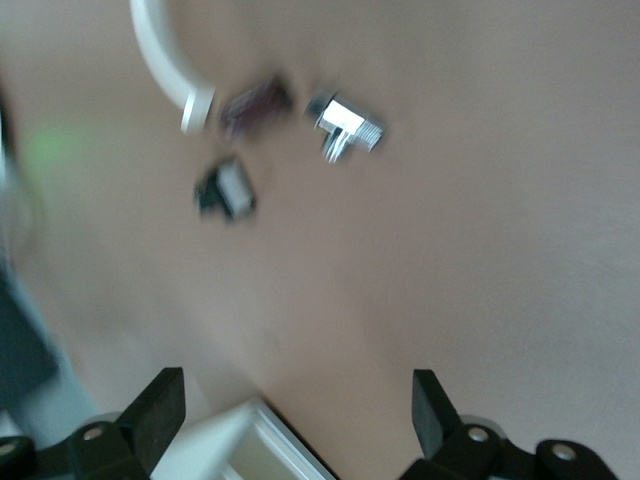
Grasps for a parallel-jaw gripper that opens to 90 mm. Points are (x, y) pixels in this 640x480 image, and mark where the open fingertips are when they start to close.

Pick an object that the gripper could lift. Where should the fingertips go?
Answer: [[304, 141], [405, 103]]

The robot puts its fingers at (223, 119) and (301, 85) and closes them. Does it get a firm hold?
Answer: Yes

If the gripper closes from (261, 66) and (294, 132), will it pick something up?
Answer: Yes

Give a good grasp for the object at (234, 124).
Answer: [[249, 80], [274, 135]]

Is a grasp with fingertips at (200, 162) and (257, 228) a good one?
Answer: Yes

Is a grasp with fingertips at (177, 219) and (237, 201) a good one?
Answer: No

